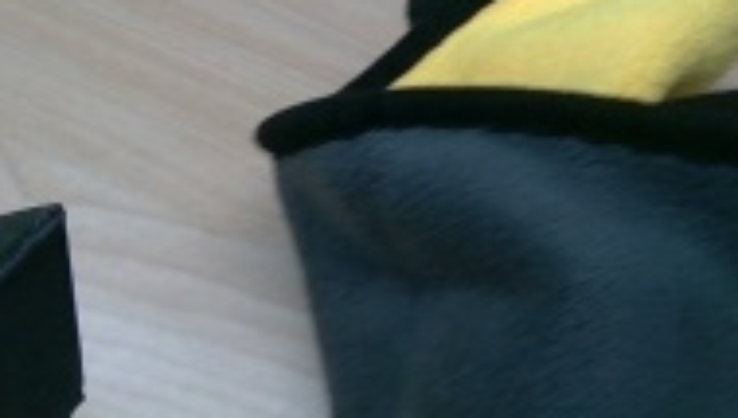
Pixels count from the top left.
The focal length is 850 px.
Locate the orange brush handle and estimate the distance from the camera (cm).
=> I don't see any orange brush handle in this image.
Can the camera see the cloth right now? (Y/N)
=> Y
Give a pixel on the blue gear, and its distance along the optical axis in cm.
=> This photo doesn't show any blue gear.
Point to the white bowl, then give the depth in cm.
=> I can't find the white bowl in this picture.
